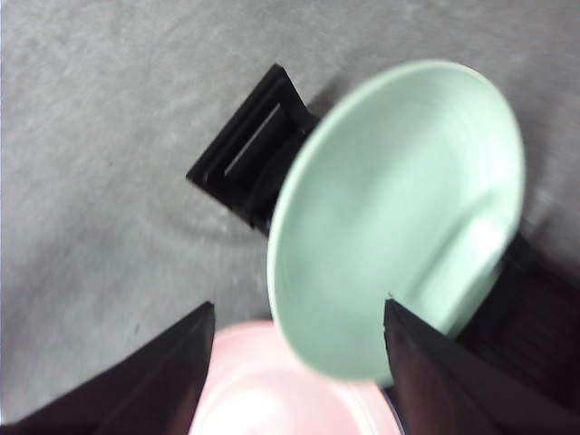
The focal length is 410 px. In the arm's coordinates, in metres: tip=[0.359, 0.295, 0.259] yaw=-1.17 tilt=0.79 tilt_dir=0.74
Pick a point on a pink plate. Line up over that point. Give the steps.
Pink plate: at (260, 390)
Spot straight below the gripper: (374, 346)
Gap right in the image: about -0.100 m
Gap up in the image: about -0.030 m
Image right, in the arm's axes = (cos(yaw), sin(yaw)) = (cos(-1.17), sin(-1.17)) = (0.390, -0.921)
Image up, in the arm's axes = (-sin(yaw), cos(yaw)) = (0.921, 0.390)
Move = gap right * image right + gap up * image up = -0.100 * (0.390, -0.921) + (-0.030) * (0.921, 0.390) = (-0.067, 0.080) m
New position = tip + move = (0.359, 0.295) + (-0.067, 0.080) = (0.292, 0.375) m
Length of the move = sqrt((-0.067)^2 + 0.080^2) = 0.104 m
Lined up to begin with (within 0.02 m)? 0.104 >= 0.02, so no
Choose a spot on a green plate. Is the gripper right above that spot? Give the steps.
Green plate: at (400, 204)
Spot straight below the gripper: (374, 346)
Gap right in the image: about 0.025 m
Gap up in the image: about 0.088 m
Image right, in the arm's axes = (cos(yaw), sin(yaw)) = (cos(-1.17), sin(-1.17)) = (0.390, -0.921)
Image up, in the arm's axes = (-sin(yaw), cos(yaw)) = (0.921, 0.390)
Move = gap right * image right + gap up * image up = 0.025 * (0.390, -0.921) + 0.088 * (0.921, 0.390) = (0.091, 0.011) m
New position = tip + move = (0.359, 0.295) + (0.091, 0.011) = (0.450, 0.306) m
Length of the move = sqrt(0.091^2 + 0.011^2) = 0.092 m
Lined up (within 0.02 m)? 0.092 >= 0.02, so no
